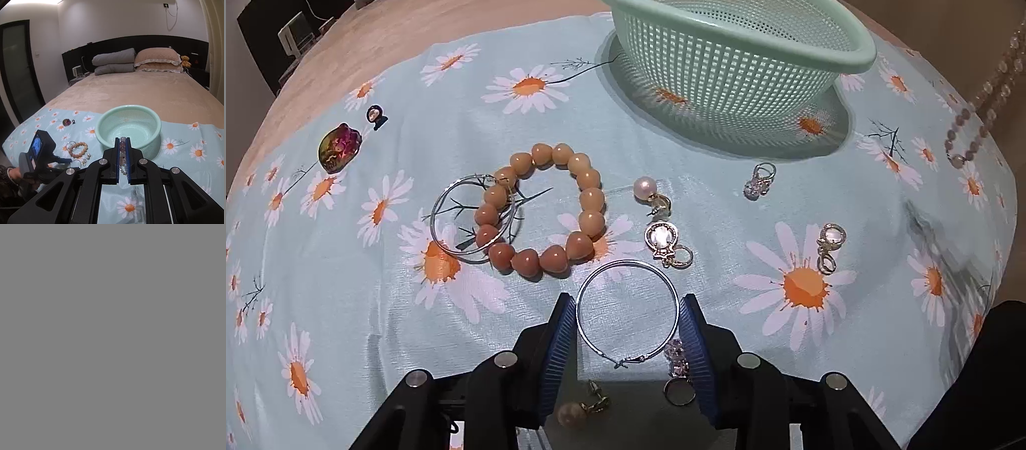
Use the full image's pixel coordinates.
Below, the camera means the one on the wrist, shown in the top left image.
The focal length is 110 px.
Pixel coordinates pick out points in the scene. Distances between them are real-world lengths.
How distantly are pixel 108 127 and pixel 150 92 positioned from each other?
43.0 centimetres

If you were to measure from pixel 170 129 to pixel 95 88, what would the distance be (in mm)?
737

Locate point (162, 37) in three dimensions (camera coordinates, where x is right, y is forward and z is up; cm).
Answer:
(80.9, 128.2, 124.8)

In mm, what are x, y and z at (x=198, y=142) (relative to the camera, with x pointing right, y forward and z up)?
(291, 258, -105)

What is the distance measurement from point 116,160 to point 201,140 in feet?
1.169

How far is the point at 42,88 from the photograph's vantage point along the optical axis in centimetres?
172.9

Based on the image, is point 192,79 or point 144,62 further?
point 144,62

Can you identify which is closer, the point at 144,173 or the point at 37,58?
the point at 144,173

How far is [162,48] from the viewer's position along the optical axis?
1.209 meters

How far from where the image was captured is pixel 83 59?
1953mm

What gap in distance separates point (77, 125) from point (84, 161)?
211 millimetres

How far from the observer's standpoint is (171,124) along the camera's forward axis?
14.84 inches

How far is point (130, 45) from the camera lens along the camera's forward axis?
5.045ft

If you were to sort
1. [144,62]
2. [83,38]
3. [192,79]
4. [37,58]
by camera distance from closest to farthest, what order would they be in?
[192,79] → [144,62] → [37,58] → [83,38]

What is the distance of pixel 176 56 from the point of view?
110.8 centimetres

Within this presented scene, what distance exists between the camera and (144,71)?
137.9cm

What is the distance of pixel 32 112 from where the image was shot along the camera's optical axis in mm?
1542
